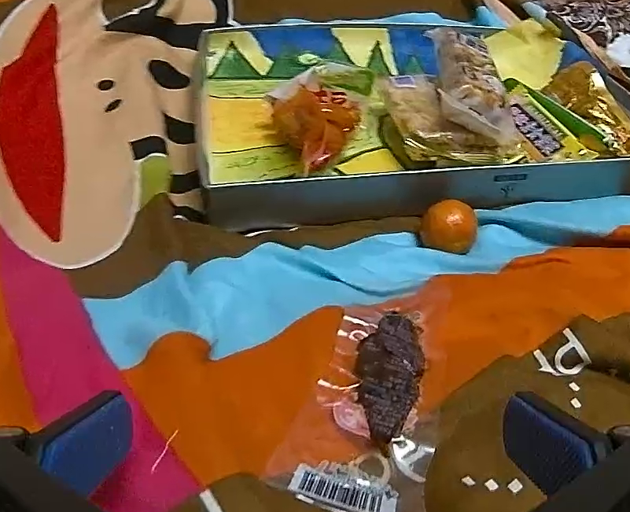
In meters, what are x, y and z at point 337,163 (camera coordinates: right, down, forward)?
(0.015, -0.061, 0.387)

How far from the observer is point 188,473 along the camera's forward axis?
159mm

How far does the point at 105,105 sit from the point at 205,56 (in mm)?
113

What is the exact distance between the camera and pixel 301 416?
0.658 feet

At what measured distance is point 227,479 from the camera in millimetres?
153

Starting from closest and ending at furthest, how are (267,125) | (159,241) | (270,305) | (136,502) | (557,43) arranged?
(136,502)
(270,305)
(159,241)
(267,125)
(557,43)

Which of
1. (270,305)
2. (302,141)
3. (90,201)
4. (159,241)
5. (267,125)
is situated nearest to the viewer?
(270,305)

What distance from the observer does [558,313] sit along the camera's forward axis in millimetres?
252

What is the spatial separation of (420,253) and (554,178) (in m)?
0.109

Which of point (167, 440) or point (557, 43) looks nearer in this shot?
point (167, 440)

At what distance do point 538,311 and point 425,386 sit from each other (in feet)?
0.241

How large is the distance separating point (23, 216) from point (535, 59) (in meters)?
0.469

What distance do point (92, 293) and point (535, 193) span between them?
0.873 feet

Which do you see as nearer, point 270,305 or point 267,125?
point 270,305

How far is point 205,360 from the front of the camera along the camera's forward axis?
0.217 metres

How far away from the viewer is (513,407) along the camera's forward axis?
129 mm

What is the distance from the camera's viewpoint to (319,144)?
1.218 ft

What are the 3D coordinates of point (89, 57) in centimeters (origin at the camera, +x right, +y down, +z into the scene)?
(-17.9, -15.7, 41.9)

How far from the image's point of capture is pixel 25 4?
0.443 metres

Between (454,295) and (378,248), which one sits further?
(378,248)

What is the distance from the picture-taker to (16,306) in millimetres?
223

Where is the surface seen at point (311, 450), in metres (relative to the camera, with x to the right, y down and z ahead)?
(-0.001, 0.064, 0.186)

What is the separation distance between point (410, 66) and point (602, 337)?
347 mm
